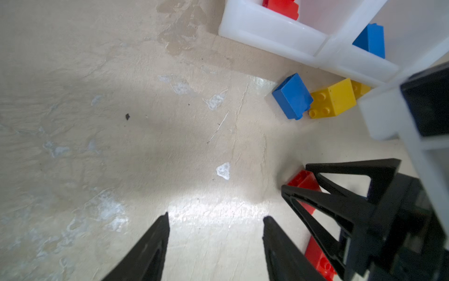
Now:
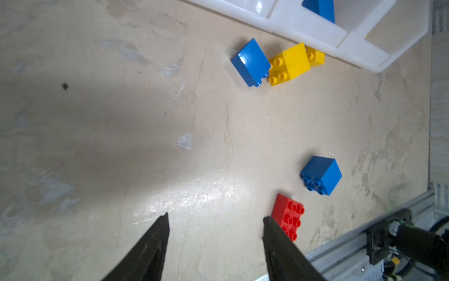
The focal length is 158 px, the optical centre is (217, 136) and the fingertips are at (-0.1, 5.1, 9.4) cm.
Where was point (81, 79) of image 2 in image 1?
[141, 110]
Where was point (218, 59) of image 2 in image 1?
[260, 92]
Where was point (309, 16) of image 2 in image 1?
[358, 54]
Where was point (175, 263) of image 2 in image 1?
out of view
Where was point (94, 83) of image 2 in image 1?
[150, 114]
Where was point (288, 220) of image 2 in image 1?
[325, 265]
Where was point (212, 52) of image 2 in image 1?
[255, 85]
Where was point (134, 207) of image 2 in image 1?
[172, 232]
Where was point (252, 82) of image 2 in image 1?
[293, 115]
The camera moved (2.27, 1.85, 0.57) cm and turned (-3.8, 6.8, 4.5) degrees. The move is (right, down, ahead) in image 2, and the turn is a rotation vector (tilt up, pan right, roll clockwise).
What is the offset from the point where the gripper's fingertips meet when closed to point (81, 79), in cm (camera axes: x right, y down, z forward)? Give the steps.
In image 1: (141, 110)
Lens distortion: small
Without the rotation = (141, 110) rotated by (3.8, -6.8, -4.5) degrees = (113, 104)
Disparity in x = 113 - 81 = 32 px
Pixels from centre = 113 - 217 = -104 px
Depth = (focal length * move right - pixels from centre * move ahead) / disparity = (158 * 2.27 - (-104) * 0.57) / 32 = (358.66 - (-59.28)) / 32 = 417.94 / 32 = 13.1 cm
Right of the camera ~ -11.2 cm
Down from the camera ~ -4.4 cm
From the fingertips = (right, down, depth) - fingertips = (-11.2, -4.4, 13.1) - (-0.1, 5.1, 9.4) = (-11.1, -9.5, 3.7) cm
Between the fingers? no
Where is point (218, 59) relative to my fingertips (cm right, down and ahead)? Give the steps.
In image 1: (260, 92)
Lens distortion: small, but non-square pixels can throw off triangulation
Depth ~ 18.0 cm
Right of the camera ~ 0.2 cm
Down from the camera ~ -8.1 cm
From the fingertips = (right, down, depth) - fingertips = (0.2, -8.1, 18.0) - (-0.1, 5.1, 9.4) = (0.3, -13.2, 8.6) cm
Between the fingers? no
